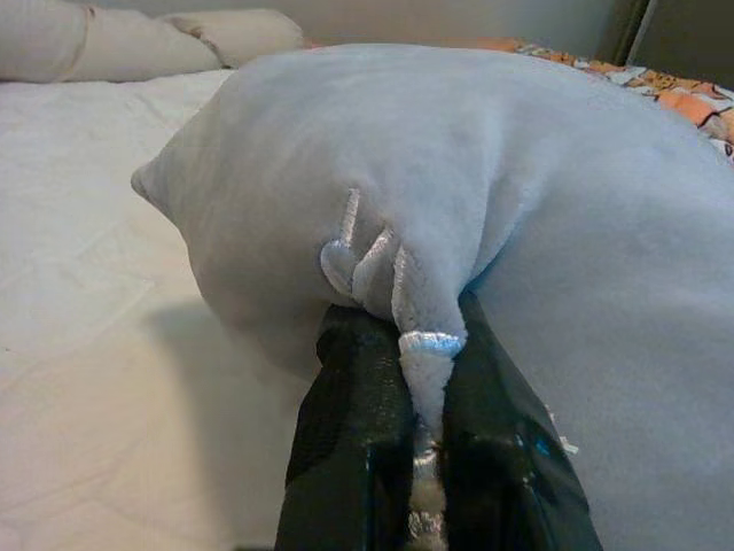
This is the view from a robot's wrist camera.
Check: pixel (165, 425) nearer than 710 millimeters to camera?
Yes.
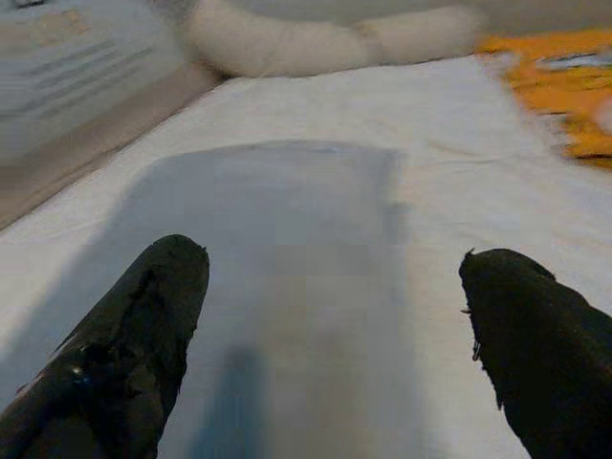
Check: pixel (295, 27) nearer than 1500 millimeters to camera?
Yes.
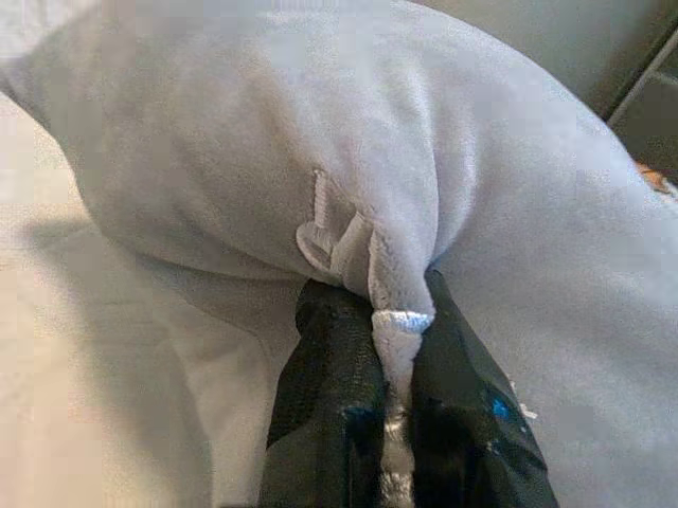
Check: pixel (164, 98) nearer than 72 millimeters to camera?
No.
